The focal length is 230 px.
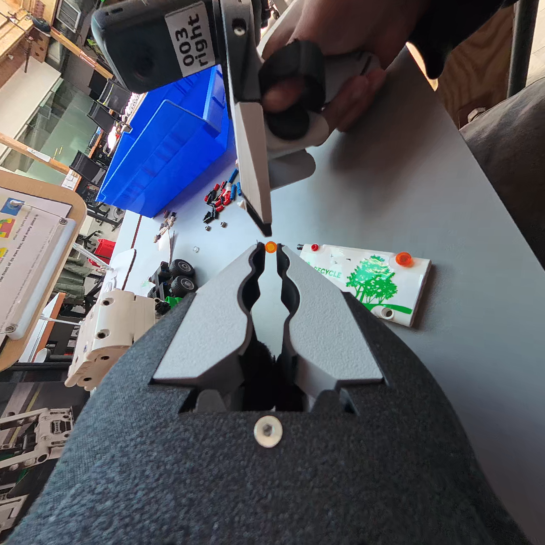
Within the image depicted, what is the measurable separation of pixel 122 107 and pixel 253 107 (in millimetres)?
4562

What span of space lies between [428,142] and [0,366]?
60.3cm

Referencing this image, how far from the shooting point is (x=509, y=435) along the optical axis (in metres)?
0.09

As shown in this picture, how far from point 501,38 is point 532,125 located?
573 millimetres

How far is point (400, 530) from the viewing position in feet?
0.12

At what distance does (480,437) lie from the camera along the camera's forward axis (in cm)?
9.8

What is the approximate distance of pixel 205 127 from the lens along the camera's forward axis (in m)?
0.33

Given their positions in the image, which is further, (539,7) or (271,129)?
(539,7)

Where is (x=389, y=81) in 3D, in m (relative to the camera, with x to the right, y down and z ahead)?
(0.099, -0.161, 0.193)

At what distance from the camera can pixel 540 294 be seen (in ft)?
0.33

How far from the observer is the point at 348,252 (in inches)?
6.49

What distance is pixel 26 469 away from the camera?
298 mm

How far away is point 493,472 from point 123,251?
2.301ft

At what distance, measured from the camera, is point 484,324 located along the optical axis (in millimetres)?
108

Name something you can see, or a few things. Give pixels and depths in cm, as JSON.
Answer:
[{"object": "small round translucent orange stud", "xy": [270, 247], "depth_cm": 14.7}, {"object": "blue plastic bin", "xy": [165, 153], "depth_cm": 36.1}, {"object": "green tree", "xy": [371, 283], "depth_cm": 14.7}, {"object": "wheeled chassis", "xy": [176, 277], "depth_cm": 27.6}, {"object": "grey table", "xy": [398, 182], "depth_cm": 16.0}]

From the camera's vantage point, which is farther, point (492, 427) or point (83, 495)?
point (492, 427)

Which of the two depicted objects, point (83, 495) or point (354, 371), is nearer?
point (83, 495)

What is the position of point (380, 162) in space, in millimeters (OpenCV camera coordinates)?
(82, -84, 174)
